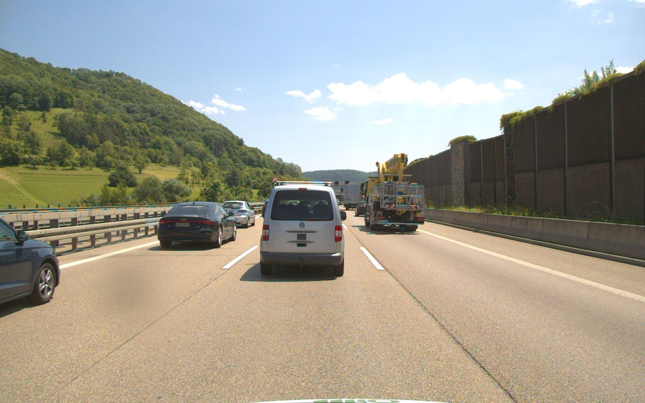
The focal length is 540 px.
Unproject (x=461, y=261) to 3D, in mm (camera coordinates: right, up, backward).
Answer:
(3432, -1546, -13950)

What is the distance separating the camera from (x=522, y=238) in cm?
2189

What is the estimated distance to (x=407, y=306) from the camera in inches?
311

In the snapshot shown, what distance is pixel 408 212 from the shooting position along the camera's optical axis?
2776 centimetres

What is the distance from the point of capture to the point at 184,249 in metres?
16.7

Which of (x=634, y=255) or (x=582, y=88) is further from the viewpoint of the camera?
(x=582, y=88)

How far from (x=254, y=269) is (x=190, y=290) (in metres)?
2.95

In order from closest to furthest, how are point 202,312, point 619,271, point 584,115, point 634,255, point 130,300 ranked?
point 202,312, point 130,300, point 619,271, point 634,255, point 584,115

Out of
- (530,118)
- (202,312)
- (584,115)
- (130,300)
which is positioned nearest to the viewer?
(202,312)

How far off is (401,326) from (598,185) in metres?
16.9

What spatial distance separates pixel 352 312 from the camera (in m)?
7.48

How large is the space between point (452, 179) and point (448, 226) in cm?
1167

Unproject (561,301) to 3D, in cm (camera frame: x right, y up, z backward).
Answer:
(362, -152, -838)

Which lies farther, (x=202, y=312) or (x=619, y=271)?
(x=619, y=271)

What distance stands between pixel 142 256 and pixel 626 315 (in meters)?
11.7

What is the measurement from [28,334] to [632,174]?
18424mm

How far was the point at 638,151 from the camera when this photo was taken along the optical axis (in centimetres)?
1800

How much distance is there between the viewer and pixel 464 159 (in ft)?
136

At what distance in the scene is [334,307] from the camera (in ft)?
25.6

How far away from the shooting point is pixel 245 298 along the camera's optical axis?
8497 millimetres

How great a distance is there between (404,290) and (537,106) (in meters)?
19.8

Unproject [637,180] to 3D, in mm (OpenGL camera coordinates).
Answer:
(10306, 563, -18038)

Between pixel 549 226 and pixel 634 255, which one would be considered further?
pixel 549 226
